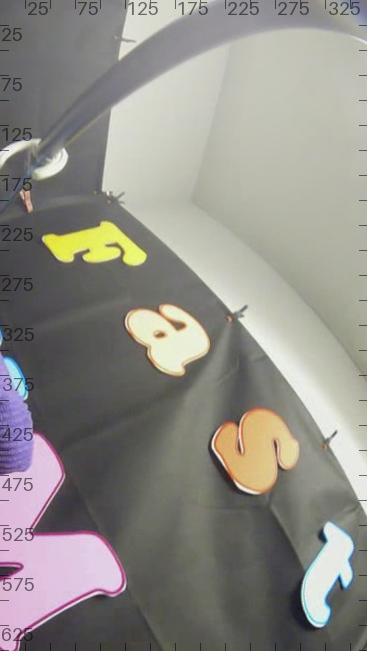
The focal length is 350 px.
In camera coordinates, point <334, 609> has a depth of 49.7cm.
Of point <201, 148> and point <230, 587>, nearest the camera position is point <230, 587>.
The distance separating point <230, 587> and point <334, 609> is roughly 36.0cm.
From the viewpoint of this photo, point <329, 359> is 187.0cm away.
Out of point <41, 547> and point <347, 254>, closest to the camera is point <41, 547>.
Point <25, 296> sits 76.5cm from the camera.
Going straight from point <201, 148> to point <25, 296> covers 222.6cm.
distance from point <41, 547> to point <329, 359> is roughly 195.4cm
